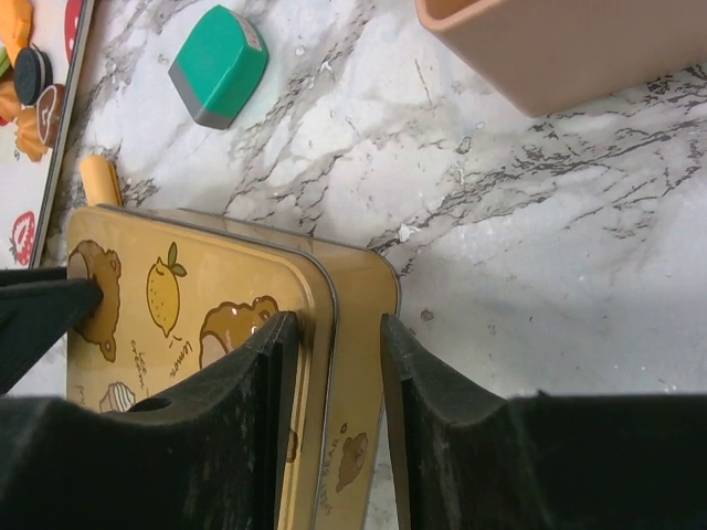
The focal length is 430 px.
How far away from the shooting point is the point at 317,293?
0.147 metres

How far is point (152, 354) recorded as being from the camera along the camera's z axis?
203 millimetres

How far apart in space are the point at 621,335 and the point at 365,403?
0.330 ft

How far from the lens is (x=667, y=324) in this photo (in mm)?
141

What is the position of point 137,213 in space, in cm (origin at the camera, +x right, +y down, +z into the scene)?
(-11.0, -2.7, 21.6)

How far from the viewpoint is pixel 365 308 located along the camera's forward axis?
16.8 cm

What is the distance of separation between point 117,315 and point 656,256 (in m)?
0.236

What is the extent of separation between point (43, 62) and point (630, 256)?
439 mm

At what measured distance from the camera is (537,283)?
6.41 inches

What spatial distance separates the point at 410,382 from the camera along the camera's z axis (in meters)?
0.085

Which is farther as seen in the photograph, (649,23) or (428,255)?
(428,255)

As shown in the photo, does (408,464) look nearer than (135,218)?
Yes

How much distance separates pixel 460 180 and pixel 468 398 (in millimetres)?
119

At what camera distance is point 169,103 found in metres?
0.278

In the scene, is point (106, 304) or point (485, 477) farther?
point (106, 304)

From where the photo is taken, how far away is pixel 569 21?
3.81 inches

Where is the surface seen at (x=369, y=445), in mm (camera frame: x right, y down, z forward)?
(6, 81, 196)

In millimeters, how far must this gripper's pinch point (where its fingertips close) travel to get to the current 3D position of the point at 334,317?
4

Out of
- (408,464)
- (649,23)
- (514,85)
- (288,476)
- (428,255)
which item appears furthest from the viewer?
(428,255)

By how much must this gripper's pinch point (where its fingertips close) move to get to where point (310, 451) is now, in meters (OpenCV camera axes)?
(-0.011, 0.047, 0.008)

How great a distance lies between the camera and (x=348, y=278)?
160 millimetres

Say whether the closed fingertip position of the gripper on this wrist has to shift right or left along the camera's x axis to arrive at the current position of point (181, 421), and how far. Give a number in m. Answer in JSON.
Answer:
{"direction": "left", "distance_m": 0.018}

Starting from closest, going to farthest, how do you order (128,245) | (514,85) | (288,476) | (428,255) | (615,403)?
(615,403) → (514,85) → (288,476) → (428,255) → (128,245)

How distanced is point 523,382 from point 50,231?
41.0cm

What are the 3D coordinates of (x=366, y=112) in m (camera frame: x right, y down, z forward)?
(0.004, -0.072, 0.198)

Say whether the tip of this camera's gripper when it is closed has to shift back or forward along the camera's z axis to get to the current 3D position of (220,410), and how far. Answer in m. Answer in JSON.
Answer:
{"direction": "back", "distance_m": 0.079}

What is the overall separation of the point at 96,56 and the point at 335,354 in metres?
0.316
